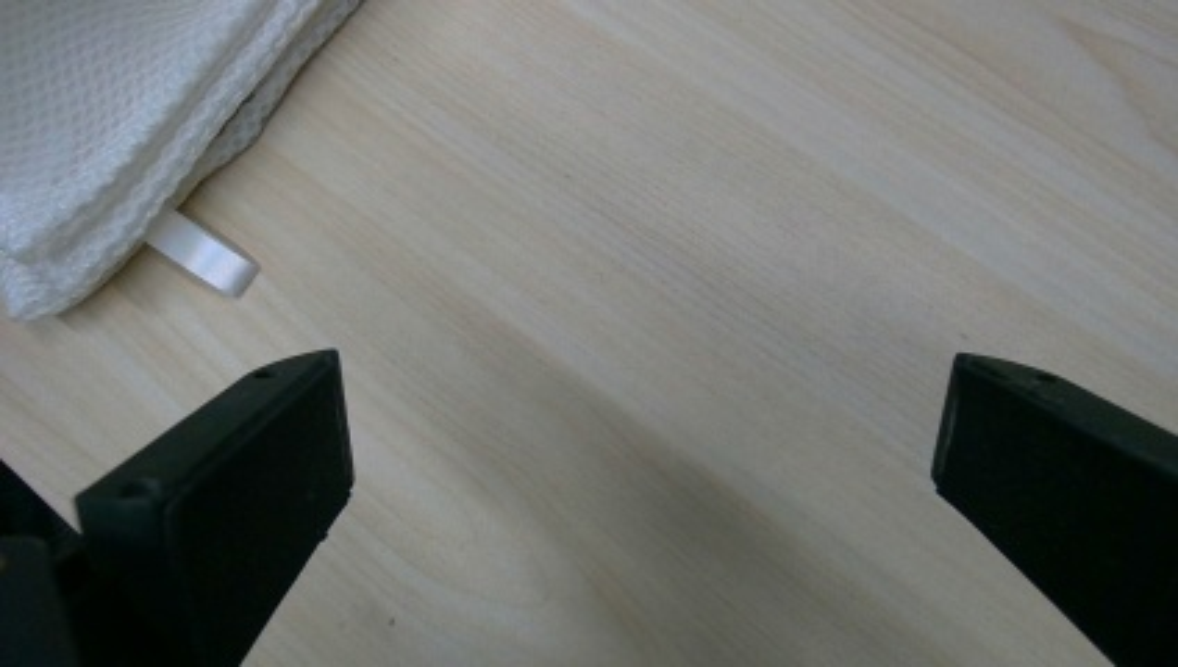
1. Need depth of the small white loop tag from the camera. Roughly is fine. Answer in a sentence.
The small white loop tag is at a depth of 162 mm.
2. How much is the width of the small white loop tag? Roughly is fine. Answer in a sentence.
In reality, the small white loop tag is 13 mm wide.
